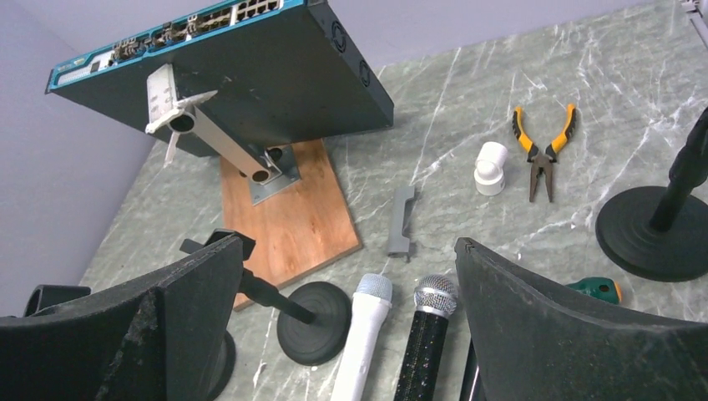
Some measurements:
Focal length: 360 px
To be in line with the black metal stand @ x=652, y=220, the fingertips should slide 313 millimetres to the right.
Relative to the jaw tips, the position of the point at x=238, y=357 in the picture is lower.
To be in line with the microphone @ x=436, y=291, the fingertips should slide 89 millimetres to the right.
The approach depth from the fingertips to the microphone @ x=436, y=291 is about 99 millimetres.
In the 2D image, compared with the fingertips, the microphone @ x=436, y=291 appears lower.
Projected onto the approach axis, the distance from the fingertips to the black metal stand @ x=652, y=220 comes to 145 millimetres.
